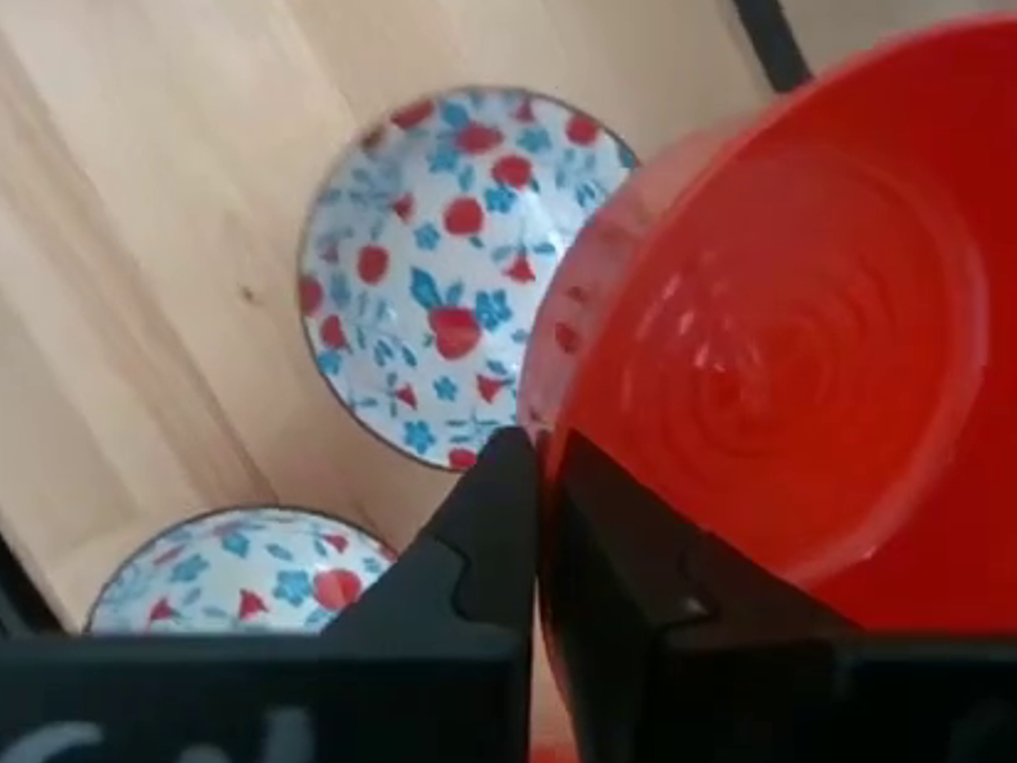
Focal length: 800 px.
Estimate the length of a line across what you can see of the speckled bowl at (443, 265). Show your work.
Actual size: about 11.3 cm
Edges: (359, 421), (518, 89)
Apparent size = sqrt((518 - 359)^2 + (421 - 89)^2) = 368 px
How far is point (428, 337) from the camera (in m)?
0.29
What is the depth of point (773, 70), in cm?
30.3
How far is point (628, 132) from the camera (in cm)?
30.2
